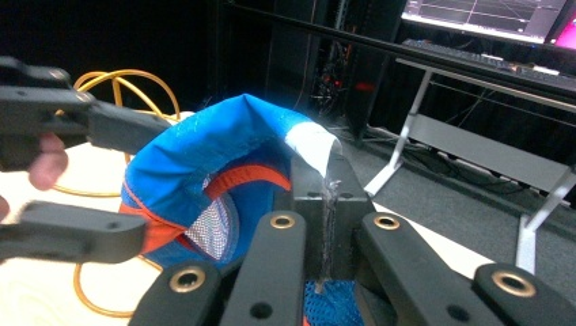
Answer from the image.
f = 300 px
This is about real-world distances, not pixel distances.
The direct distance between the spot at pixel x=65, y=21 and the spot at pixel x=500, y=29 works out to 173cm.
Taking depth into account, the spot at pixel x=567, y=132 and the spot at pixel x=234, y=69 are 184cm apart.
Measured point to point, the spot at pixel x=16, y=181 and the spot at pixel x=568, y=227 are 233cm apart.
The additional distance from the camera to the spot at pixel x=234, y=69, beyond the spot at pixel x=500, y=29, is 46cm.
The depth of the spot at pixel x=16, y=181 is 49cm.
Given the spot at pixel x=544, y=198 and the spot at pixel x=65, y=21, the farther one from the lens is the spot at pixel x=544, y=198.
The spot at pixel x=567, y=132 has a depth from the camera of 155cm.
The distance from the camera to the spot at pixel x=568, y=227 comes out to 163cm.
